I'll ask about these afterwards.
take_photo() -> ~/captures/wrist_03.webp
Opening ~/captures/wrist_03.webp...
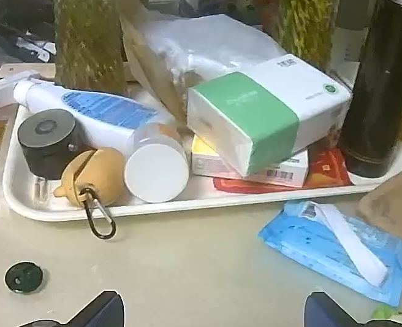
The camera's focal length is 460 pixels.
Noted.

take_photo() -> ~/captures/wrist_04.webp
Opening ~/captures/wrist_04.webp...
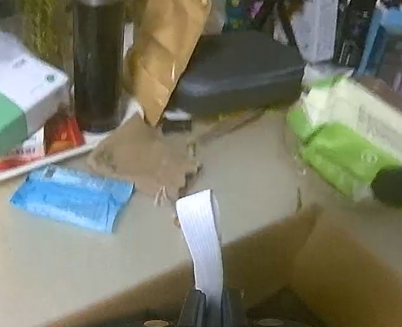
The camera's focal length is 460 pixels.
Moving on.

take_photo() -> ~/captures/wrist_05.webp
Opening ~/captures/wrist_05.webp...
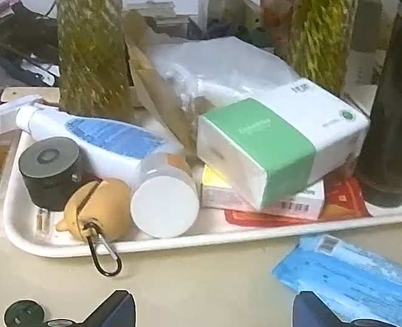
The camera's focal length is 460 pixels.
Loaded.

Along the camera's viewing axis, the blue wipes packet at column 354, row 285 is 33 cm out.
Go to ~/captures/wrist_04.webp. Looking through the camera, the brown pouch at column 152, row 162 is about 57 cm away.
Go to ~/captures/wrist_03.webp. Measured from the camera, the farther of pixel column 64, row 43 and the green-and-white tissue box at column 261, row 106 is pixel column 64, row 43.
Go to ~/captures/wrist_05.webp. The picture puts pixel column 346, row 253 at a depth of 37 cm.
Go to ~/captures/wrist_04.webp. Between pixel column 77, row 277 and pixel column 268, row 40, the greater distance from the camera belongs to pixel column 268, row 40.
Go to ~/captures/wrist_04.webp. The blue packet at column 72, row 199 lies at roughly 51 cm from the camera.
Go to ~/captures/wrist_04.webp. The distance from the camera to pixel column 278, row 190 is 58 cm.
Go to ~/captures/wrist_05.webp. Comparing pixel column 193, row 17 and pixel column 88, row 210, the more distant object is pixel column 193, row 17.
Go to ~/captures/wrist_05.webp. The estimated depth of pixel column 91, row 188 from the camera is 37 cm.
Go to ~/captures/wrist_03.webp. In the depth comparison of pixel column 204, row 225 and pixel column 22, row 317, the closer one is pixel column 22, row 317.
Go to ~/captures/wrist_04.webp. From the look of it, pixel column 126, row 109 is 65 cm from the camera.
